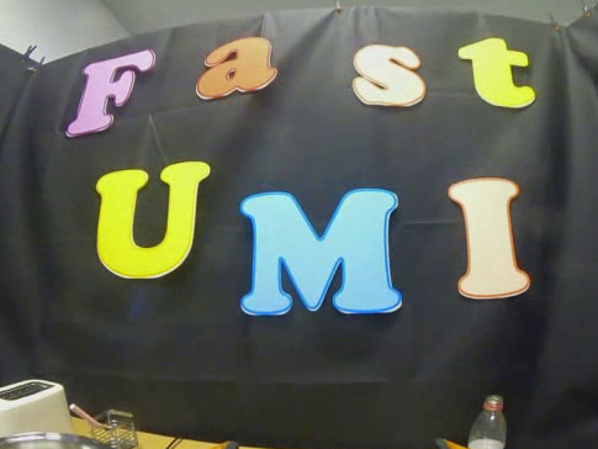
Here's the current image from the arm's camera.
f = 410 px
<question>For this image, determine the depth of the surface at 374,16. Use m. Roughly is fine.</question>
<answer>~1.08 m</answer>
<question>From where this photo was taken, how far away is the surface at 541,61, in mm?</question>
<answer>~920 mm</answer>
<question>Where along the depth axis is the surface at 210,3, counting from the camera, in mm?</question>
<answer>~2094 mm</answer>
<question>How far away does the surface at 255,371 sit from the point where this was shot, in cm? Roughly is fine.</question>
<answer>~83 cm</answer>
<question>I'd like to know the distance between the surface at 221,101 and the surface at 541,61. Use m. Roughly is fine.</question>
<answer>~0.93 m</answer>
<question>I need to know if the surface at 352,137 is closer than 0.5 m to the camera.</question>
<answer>No</answer>
